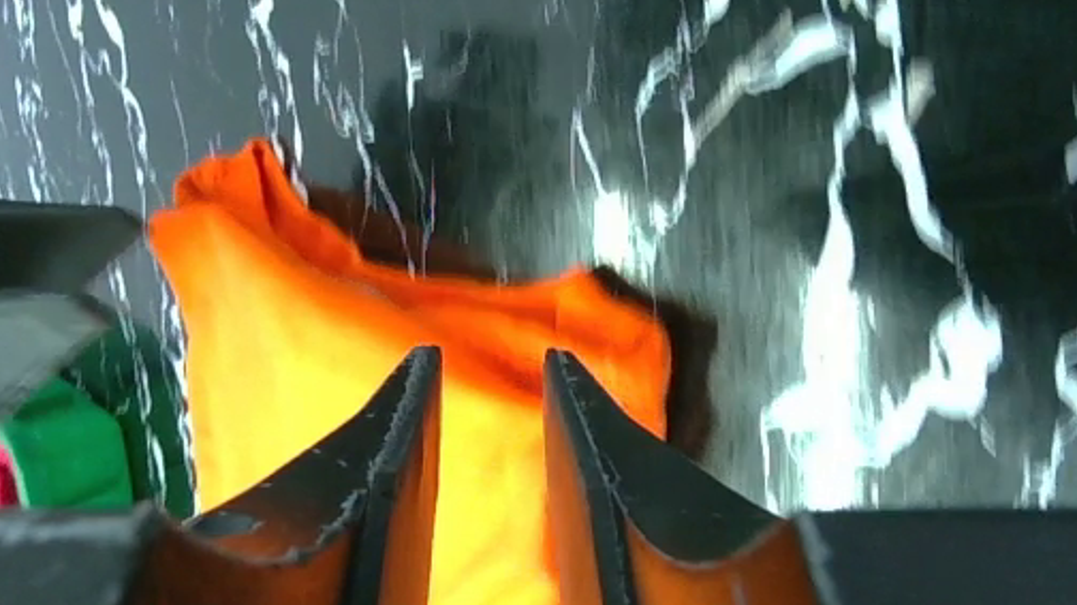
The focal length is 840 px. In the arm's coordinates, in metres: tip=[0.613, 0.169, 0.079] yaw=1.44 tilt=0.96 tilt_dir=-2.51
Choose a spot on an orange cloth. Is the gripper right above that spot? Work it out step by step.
Orange cloth: pixel (300, 323)
Spot straight below the gripper: (684, 291)
Offset right in the image ≈ -0.116 m
Offset up in the image ≈ -0.026 m
Image right, in the arm's axes = (cos(yaw), sin(yaw)) = (cos(1.44), sin(1.44)) = (0.130, 0.991)
Image up, in the arm's axes = (-sin(yaw), cos(yaw)) = (-0.991, 0.130)
Move = offset right · image right + offset up · image up = -0.116 · (0.130, 0.991) + (-0.026) · (-0.991, 0.130) = (0.011, -0.118) m
Goal = tip + move = (0.613, 0.169) + (0.011, -0.118) = (0.624, 0.051) m
Length of the move = √(0.011² + (-0.118)²) = 0.119 m
Lined up (within 0.02 m)? 0.119 ≥ 0.02, so no
